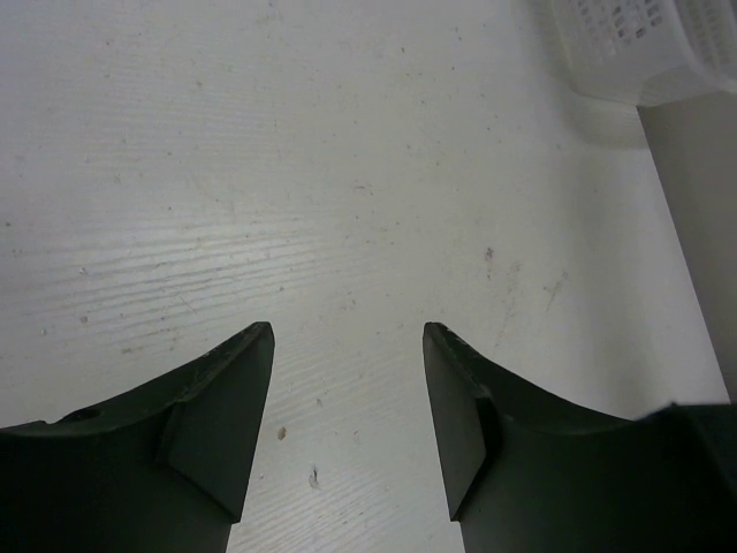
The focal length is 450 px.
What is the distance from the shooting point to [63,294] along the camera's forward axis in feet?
0.564

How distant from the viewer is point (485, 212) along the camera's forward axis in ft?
1.101

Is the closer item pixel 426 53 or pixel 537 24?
pixel 426 53

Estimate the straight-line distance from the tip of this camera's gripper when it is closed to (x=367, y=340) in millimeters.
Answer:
102

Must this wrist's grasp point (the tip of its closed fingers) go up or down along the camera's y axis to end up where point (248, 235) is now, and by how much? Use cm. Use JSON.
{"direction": "up", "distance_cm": 4.0}

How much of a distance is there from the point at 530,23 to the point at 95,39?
0.404 metres

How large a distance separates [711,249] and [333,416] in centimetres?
59.1

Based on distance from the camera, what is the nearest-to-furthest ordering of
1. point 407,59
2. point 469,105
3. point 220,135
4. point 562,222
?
point 220,135 → point 407,59 → point 469,105 → point 562,222

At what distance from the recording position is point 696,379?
1.642 ft

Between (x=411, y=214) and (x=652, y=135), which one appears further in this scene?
(x=652, y=135)

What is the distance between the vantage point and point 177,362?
19.1 cm

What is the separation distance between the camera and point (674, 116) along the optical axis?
0.580 metres

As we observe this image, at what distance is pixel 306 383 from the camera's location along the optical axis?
22.3 cm

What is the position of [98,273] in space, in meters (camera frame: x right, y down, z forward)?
(-0.106, -0.004, 0.180)

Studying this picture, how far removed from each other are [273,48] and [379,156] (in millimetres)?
87

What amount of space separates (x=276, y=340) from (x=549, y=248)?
0.262 m

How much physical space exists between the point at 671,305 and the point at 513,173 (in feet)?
0.937

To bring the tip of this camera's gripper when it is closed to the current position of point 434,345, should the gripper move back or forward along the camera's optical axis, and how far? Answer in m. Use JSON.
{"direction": "back", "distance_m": 0.023}

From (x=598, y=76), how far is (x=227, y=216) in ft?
1.369

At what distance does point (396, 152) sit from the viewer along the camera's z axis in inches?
11.57

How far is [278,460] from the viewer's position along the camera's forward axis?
0.207 metres

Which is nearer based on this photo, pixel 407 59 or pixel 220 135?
pixel 220 135

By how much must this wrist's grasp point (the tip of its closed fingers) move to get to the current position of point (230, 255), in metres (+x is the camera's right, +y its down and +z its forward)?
(-0.057, -0.030, 0.065)

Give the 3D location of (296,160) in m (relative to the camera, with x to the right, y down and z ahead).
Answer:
(-0.035, -0.067, 0.247)

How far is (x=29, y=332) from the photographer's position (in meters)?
0.164

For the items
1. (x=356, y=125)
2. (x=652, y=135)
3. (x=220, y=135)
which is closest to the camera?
(x=220, y=135)

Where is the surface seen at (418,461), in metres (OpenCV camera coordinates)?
(0.033, 0.101, 0.253)
